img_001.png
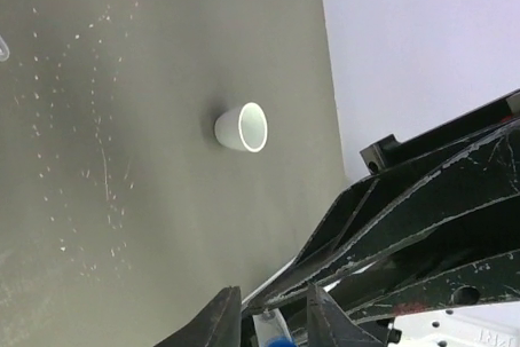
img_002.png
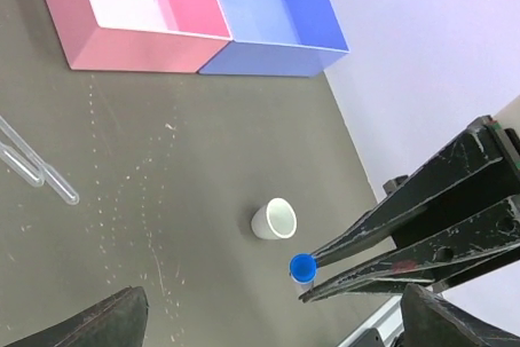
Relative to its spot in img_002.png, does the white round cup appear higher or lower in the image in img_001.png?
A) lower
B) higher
B
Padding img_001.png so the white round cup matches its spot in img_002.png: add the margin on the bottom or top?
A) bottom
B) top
B
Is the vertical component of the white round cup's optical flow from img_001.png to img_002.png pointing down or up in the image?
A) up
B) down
B
